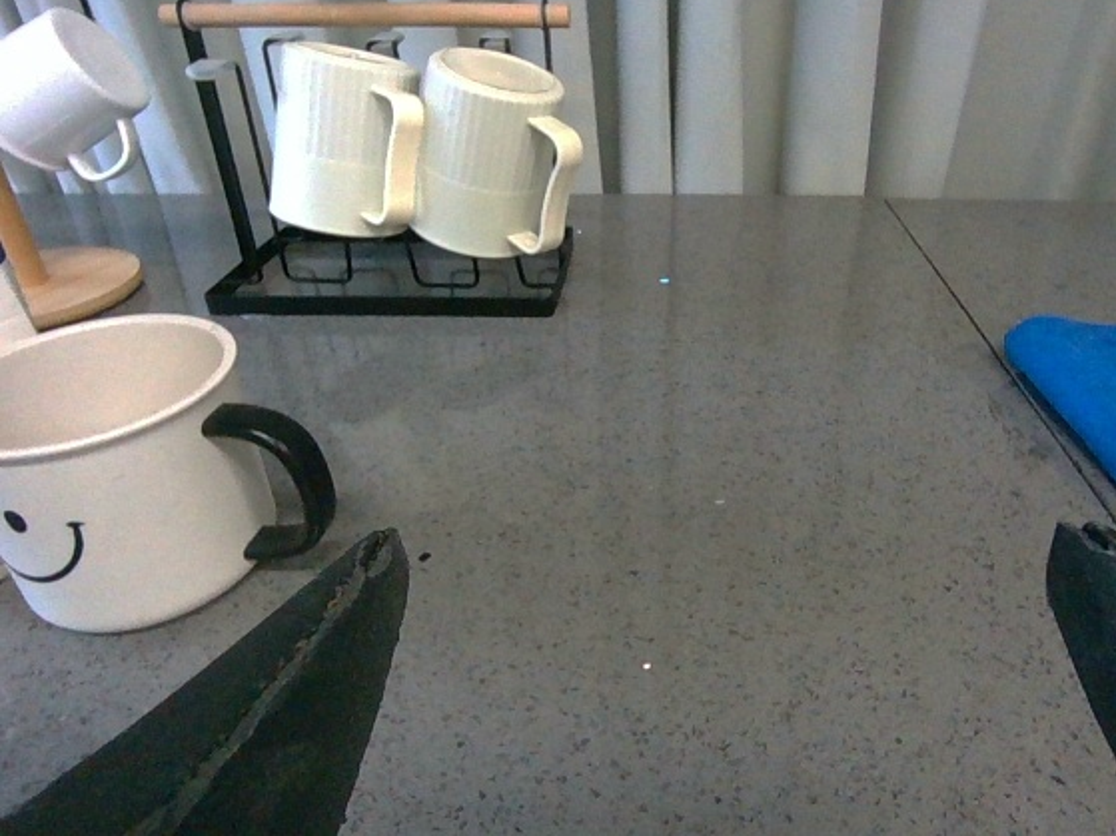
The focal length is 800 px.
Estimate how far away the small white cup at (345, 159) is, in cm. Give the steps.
Actual size ≈ 10.1 cm
Opposite edges: (339, 234), (355, 51)
Size in pixels = √((355 − 339)² + (234 − 51)²) = 184 px
Distance = focal length × actual size / size in pixels = 800 × 10.1 / 184 = 43.9 cm
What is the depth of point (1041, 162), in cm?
75.5
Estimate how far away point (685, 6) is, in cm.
66.1
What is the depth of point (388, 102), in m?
0.431
